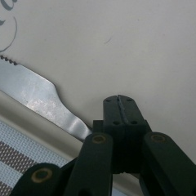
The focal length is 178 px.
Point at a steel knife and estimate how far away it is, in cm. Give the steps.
Position in the image: (28, 91)
Edge pixels: (4, 92), (20, 65)
Apparent span = √((20 - 4)² + (92 - 65)²) = 31 px
True span ≈ 2.0 cm
Depth = focal length × true span / apparent span = 178 × 2.0 / 31 = 11.5 cm
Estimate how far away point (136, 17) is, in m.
0.114
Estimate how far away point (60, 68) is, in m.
0.114
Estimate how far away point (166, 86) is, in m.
0.113
